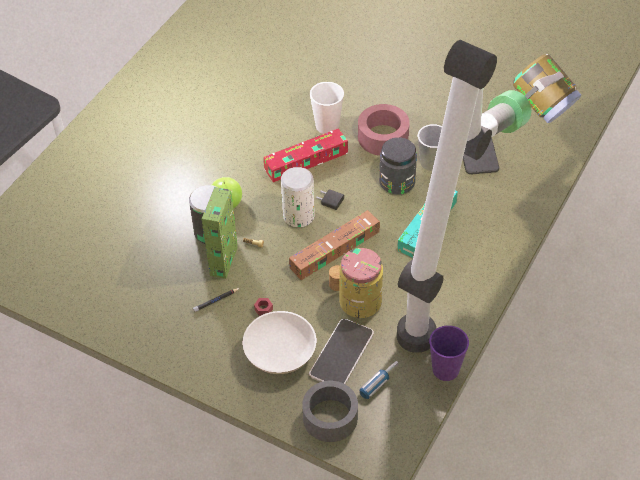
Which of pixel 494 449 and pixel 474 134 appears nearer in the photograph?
pixel 474 134

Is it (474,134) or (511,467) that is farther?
(511,467)

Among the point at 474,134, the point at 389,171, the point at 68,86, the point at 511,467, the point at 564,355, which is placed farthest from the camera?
the point at 68,86

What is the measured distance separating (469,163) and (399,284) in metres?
0.521

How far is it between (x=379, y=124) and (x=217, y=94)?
0.386m

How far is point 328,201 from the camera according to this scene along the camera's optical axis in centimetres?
248.3

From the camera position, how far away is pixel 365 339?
7.435 ft

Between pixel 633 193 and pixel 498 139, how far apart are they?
1.145 meters

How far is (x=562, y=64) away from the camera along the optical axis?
2759 mm

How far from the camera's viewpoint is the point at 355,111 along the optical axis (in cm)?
267.2

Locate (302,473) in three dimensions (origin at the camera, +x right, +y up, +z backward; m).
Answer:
(-0.045, -0.601, -3.018)

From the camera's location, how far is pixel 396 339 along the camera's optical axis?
7.464ft

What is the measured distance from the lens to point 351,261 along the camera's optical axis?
2237 mm

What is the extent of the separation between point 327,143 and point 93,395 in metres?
1.088

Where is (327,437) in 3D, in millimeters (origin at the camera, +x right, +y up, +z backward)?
(14, -358, -2123)

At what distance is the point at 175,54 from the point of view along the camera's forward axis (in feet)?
9.201

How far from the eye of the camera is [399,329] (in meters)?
2.247
